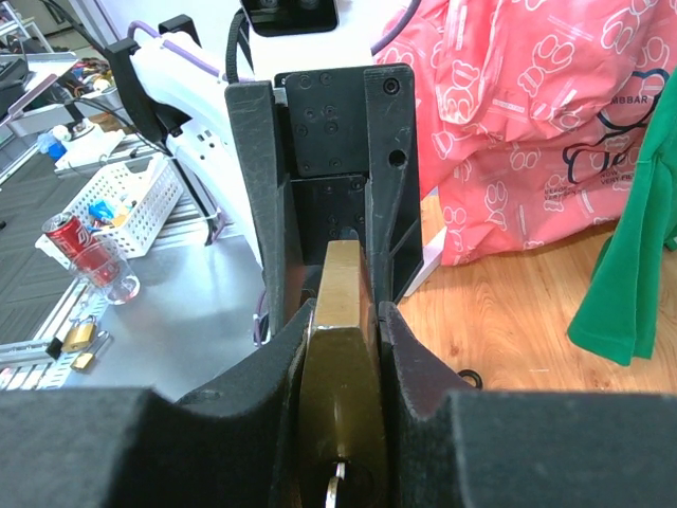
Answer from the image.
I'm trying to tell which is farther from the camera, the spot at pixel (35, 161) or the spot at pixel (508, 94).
the spot at pixel (35, 161)
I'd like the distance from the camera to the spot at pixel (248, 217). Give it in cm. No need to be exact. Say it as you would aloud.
fifty-five centimetres
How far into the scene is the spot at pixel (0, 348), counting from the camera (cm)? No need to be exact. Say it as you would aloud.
eighty-three centimetres
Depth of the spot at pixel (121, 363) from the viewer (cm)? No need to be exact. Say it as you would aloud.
seventy-three centimetres
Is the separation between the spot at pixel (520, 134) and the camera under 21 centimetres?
nope
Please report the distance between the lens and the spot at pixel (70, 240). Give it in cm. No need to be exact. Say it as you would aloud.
eighty-two centimetres
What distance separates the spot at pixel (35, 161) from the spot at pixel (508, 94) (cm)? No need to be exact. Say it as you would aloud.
four hundred fifty-six centimetres
